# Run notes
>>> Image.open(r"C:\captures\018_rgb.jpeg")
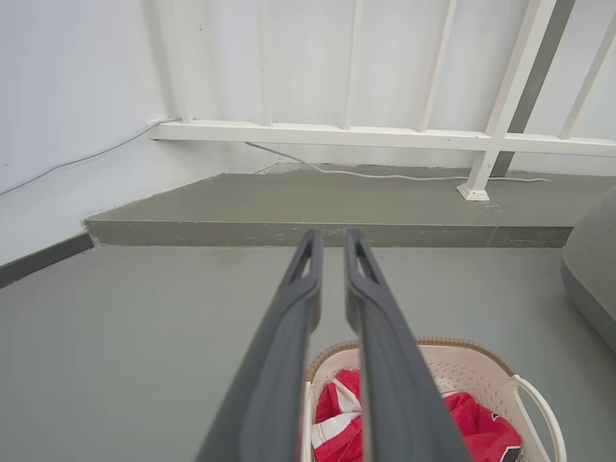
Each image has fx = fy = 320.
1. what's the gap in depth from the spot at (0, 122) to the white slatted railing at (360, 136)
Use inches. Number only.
8.1
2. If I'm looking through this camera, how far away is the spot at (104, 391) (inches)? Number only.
19.5
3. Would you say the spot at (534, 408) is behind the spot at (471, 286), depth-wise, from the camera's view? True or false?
false
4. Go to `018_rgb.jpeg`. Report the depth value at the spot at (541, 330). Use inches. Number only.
23.5
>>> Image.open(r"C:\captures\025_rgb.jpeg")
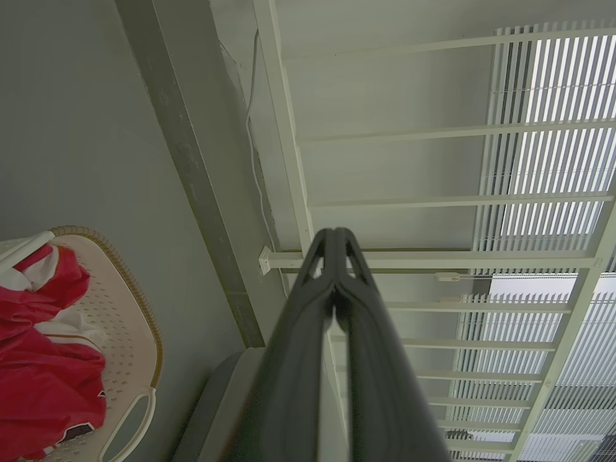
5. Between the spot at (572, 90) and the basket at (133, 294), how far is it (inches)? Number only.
41.2
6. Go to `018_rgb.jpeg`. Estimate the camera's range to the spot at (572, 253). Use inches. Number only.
23.2
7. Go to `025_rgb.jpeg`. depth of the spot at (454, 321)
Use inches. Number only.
44.0
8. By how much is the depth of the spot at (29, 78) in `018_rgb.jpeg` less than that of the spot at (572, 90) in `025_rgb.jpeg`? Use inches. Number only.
7.5
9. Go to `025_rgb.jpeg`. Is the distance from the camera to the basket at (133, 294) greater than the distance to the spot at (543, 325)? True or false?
false
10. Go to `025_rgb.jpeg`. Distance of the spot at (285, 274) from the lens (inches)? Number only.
49.8
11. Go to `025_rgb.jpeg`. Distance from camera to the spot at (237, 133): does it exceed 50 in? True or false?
false
